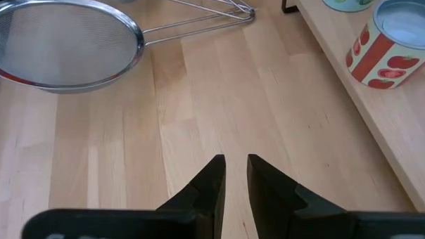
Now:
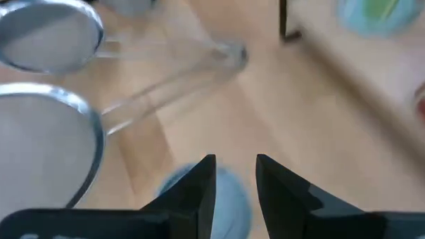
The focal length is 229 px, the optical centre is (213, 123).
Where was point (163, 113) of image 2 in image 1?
[186, 43]
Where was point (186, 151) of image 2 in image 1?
[196, 68]
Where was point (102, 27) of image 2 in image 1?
out of view
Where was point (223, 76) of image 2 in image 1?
[234, 26]
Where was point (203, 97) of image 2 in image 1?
[216, 37]
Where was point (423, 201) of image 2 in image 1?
[341, 124]
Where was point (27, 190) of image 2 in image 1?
[89, 64]
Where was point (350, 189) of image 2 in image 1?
[297, 109]
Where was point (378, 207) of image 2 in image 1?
[311, 122]
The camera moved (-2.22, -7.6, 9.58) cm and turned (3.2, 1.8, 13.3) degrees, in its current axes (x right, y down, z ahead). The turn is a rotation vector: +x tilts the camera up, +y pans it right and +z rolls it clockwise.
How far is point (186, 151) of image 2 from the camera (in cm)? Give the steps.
Same point in image 1: (196, 68)
Lens distortion: small
With the camera's turn undone = (196, 68) rotated by (-3.2, -1.8, -13.3) degrees = (178, 87)
Parallax in y = 87 − 151 = -64 px
Pixels from centre = 87 − 123 = -36 px
Depth = (focal length × move down − pixels from centre × move ahead) / parallax = (229 × (-7.6) − (-36) × 9.58) / (-64) = (-1740.4 − (-344.88)) / (-64) = -1395.52 / (-64) = 21.8 cm
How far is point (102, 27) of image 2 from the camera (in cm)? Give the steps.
Same point in image 1: out of view, so can't triangulate
Estimated depth ≈ 28.8 cm
